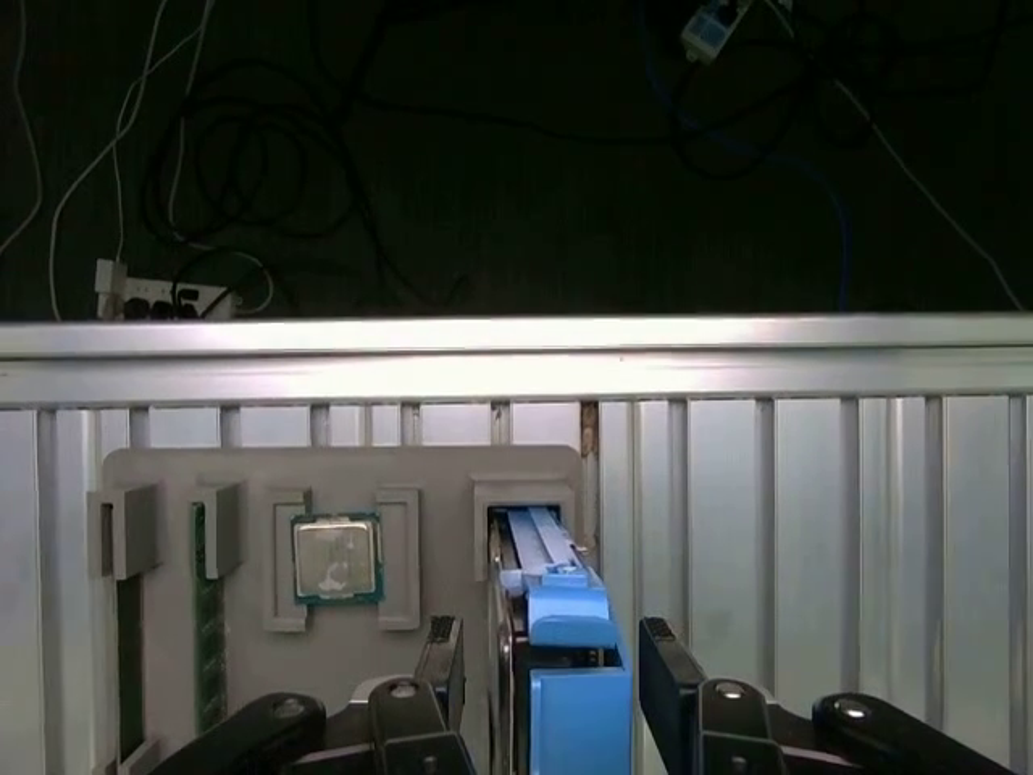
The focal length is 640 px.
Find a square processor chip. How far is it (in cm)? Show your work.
Position in the image: (336, 561)
Edge pixels: (292, 560), (379, 556)
Size in the image = √((379 - 292)² + (560 - 556)²) = 87 px
Actual size ≈ 3.6 cm
Depth = focal length × actual size / size in the image = 640 × 3.6 / 87 = 26.5 cm
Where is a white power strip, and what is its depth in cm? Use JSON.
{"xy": [162, 296], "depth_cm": 108.6}
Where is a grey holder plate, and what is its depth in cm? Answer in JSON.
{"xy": [244, 469], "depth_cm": 27.2}
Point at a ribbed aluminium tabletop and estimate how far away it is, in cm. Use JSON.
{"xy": [807, 533], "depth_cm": 29.1}
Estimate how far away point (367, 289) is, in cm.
111.0
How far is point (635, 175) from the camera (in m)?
1.12
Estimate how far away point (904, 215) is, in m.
1.14
